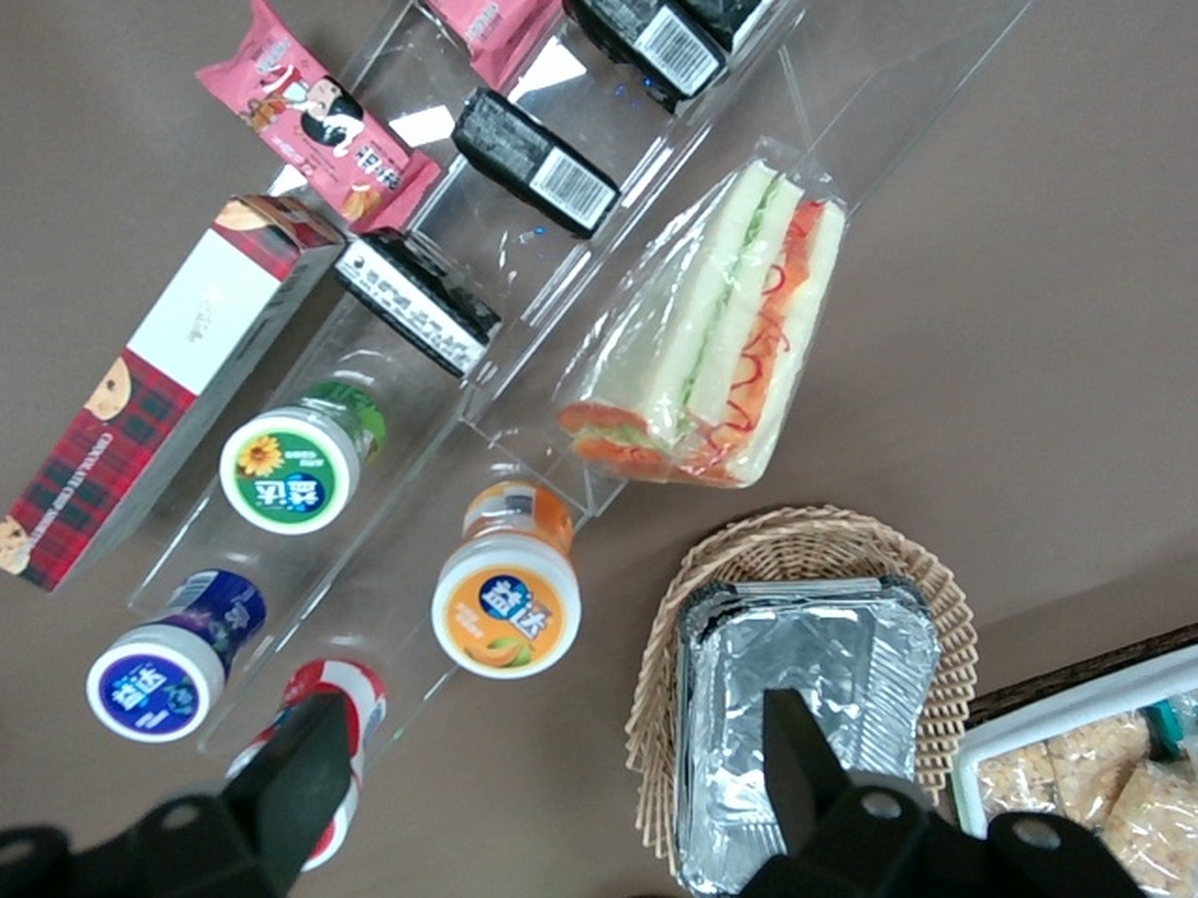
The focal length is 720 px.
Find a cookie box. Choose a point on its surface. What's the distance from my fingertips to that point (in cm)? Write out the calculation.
Where the fingertips would meet: pixel (561, 697), depth ≈ 15.5 cm
Cookie box: pixel (264, 253), depth ≈ 33.9 cm
Forward = object depth - fingertip depth = 33.9 - 15.5 = 18.4 cm
Right of the fingertips ≈ -15.2 cm
Down from the fingertips ≈ -14.6 cm
Total distance = √(forward² + right² + down²) = √(18.4² + (-15.2)² + (-14.6)²) = 28.0 cm
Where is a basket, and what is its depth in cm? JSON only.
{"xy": [830, 552], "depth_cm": 51.2}
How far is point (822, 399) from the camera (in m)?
0.493
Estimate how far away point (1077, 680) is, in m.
0.553
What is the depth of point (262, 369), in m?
0.437
